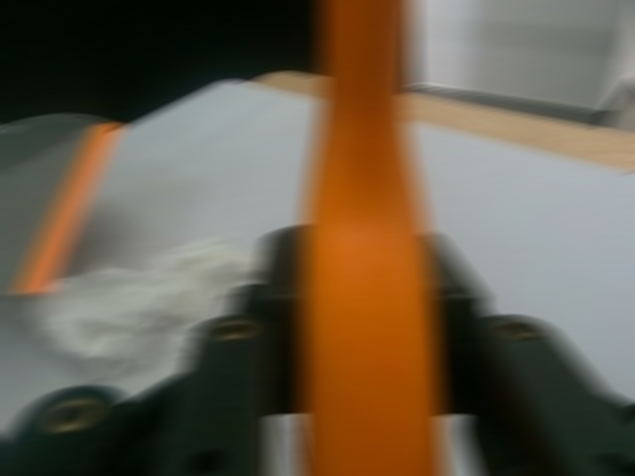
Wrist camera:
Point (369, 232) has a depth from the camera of 7.9 cm.
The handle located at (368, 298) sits 7.4 cm from the camera.
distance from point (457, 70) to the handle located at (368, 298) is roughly 190.5 cm
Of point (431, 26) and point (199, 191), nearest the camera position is point (199, 191).
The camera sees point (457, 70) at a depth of 175.8 cm.
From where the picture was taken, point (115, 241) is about 37.5 cm away.
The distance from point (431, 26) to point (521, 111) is 48.9 cm.
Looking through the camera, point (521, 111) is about 170.5 cm away.
